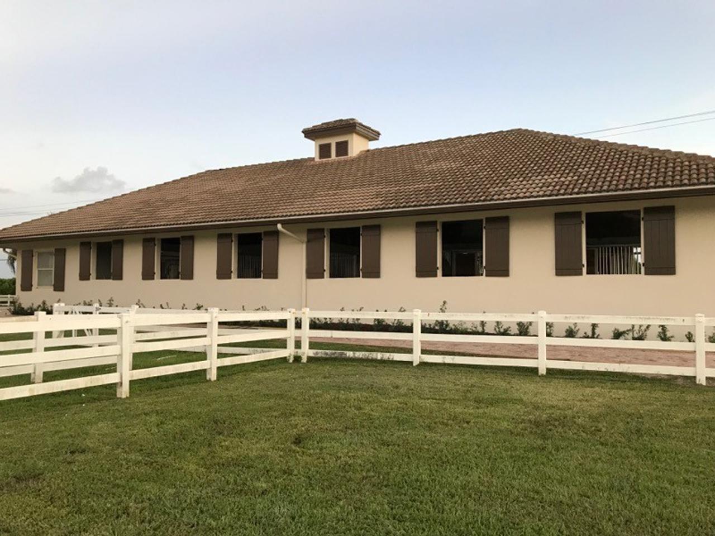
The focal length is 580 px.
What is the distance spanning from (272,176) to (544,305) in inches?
473

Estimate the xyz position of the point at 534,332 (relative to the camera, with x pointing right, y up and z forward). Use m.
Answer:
(4.24, -1.54, 13.96)

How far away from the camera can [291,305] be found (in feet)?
56.2

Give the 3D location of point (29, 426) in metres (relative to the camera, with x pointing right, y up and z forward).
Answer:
(-3.00, -1.45, 5.33)

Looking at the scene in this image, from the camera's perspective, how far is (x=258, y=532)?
10.3ft

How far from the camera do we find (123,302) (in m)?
20.0

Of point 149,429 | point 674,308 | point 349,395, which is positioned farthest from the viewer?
point 674,308

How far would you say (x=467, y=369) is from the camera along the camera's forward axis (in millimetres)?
8734

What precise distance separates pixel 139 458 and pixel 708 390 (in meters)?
6.52

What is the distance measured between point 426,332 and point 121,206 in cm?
1383

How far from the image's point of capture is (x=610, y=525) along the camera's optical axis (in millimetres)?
3234

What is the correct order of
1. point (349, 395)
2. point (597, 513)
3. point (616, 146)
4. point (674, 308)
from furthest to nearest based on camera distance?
point (616, 146) > point (674, 308) > point (349, 395) > point (597, 513)

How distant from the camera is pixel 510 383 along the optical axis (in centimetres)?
745

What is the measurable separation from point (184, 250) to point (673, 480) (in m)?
17.0

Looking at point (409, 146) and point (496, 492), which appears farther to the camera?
point (409, 146)

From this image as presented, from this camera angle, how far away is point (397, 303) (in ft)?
51.0

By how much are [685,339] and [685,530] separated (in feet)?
35.2

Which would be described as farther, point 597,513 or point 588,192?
point 588,192

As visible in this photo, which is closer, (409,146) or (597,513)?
(597,513)

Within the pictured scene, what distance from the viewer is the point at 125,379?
6680 millimetres

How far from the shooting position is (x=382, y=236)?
15.9m

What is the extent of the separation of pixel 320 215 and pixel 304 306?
2.82 m

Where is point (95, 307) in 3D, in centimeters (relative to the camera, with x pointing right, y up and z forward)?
(-521, -78, 1159)
